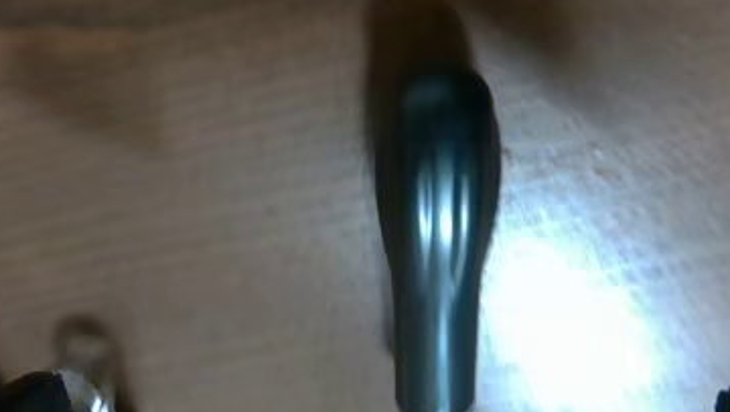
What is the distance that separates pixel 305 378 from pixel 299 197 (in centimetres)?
4.7

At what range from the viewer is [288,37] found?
0.405 feet

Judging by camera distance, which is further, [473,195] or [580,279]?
[580,279]

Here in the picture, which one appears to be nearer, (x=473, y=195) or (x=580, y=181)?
(x=473, y=195)

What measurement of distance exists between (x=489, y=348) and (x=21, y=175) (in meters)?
0.108

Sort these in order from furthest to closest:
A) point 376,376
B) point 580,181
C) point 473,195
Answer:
point 376,376
point 580,181
point 473,195

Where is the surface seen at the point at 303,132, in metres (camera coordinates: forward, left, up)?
(0.132, 0.012, 0.015)

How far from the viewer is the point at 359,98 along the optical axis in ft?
0.419

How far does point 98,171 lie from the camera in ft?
0.451

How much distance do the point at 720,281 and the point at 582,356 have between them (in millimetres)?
34

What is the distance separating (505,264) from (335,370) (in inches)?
1.86

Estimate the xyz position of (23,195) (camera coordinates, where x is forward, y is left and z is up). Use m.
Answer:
(0.141, 0.071, 0.002)

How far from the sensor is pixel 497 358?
0.152 meters

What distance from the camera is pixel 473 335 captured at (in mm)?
131

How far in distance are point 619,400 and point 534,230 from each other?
2.03 inches

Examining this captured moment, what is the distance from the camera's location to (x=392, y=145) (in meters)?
0.113

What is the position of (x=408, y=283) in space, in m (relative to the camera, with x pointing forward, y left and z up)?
(0.123, -0.008, -0.014)

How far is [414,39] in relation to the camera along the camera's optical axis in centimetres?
12.2

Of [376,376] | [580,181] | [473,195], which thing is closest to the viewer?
[473,195]

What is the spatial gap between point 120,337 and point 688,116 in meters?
0.132

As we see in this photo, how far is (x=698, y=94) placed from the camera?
0.123m

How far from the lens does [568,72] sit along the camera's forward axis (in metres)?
0.123
